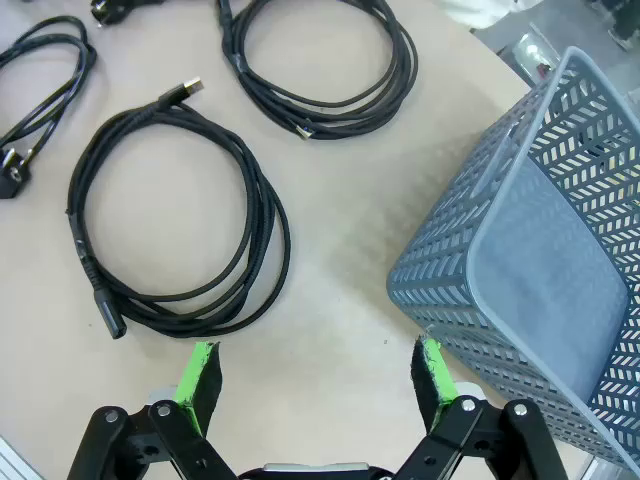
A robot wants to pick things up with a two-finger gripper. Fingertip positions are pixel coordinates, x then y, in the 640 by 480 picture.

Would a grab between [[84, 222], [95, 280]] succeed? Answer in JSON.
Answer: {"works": false, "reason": "too_narrow"}

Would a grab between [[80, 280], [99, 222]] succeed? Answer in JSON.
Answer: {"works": false, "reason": "slips"}

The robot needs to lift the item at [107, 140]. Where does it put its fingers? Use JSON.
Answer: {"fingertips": [[226, 181], [268, 157]]}

